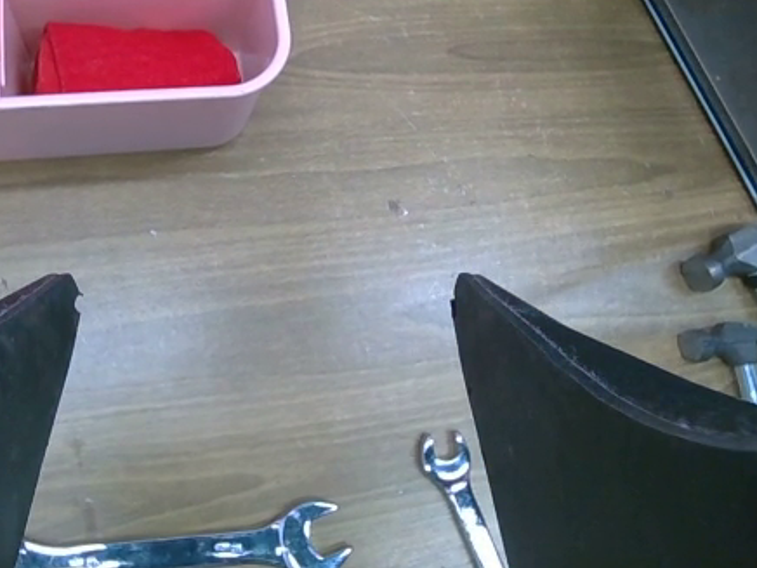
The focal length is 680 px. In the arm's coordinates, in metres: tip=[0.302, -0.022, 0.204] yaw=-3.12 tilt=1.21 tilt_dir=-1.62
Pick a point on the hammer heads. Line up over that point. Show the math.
Hammer heads: at (750, 250)
Where the gripper would land: (208, 371)
Offset right in the image ≈ 0.297 m
Offset up in the image ≈ 0.066 m
Image right, in the arm's axes = (cos(yaw), sin(yaw)) = (cos(-3.12), sin(-3.12)) = (-1.000, -0.022)
Image up, in the arm's axes = (-sin(yaw), cos(yaw)) = (0.022, -1.000)
Move = offset right × image right + offset up × image up = 0.297 × (-1.000, -0.022) + 0.066 × (0.022, -1.000) = (-0.296, -0.073) m
Goal = tip + move = (0.302, -0.022) + (-0.296, -0.073) = (0.006, -0.095) m
Distance to move = √((-0.296)² + (-0.073)²) = 0.305 m
Lined up before the move (within 0.02 m)? 0.305 ≥ 0.02, so no
